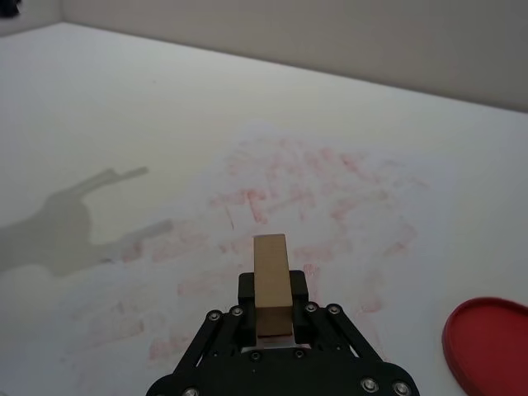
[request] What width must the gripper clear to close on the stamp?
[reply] 18 millimeters
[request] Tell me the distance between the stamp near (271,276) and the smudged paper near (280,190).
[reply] 119 millimeters
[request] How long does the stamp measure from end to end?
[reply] 53 millimeters
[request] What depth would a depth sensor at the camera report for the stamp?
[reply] 164 millimeters
